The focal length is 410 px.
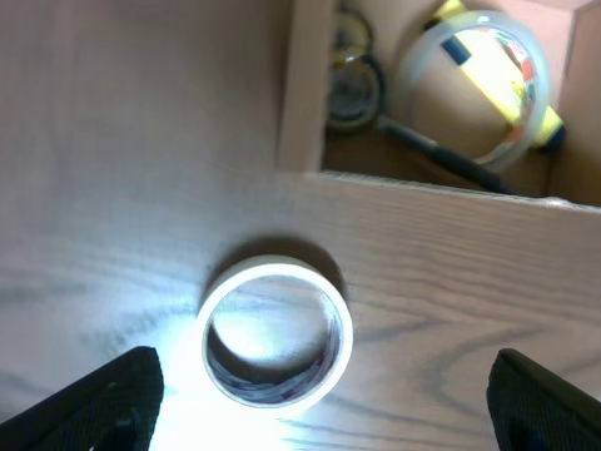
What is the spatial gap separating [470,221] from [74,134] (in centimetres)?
24.3

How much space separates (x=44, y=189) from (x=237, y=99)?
0.113 meters

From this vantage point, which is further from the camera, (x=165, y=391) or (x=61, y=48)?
(x=165, y=391)

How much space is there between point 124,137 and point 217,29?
0.255 feet

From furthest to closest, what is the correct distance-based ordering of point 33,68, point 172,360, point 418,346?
point 418,346 → point 172,360 → point 33,68

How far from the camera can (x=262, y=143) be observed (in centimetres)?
23.8

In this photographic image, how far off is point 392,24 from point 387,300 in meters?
0.170

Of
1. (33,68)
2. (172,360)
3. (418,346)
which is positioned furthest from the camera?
(418,346)

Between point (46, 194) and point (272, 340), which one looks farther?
point (272, 340)

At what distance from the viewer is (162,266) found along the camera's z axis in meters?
0.238

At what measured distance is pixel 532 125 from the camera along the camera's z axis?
0.235m

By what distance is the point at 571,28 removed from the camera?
256 mm

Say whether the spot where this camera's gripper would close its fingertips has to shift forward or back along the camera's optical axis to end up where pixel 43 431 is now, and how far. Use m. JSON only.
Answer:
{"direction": "back", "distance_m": 0.034}

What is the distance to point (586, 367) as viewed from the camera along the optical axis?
0.993 feet

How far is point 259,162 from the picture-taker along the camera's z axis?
0.784ft

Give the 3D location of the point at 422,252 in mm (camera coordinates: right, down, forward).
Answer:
(81, 18, 265)

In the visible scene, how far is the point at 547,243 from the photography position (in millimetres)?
281

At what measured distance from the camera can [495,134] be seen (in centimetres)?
25.5

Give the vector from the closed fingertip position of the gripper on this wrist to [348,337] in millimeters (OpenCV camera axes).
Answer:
(24, 32, 141)

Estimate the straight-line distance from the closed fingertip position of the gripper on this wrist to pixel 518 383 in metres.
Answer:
0.043

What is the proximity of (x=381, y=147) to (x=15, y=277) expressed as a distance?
0.217m

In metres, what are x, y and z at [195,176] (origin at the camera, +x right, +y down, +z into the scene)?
(-0.059, -0.028, 0.234)

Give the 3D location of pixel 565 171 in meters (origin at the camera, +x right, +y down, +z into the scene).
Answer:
(0.172, -0.035, 0.252)

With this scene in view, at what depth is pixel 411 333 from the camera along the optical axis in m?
0.272

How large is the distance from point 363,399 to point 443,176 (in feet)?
0.516

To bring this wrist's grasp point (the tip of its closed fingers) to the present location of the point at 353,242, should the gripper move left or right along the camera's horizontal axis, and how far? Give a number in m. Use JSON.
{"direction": "right", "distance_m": 0.030}

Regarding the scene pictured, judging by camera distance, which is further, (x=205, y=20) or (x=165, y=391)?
(x=165, y=391)
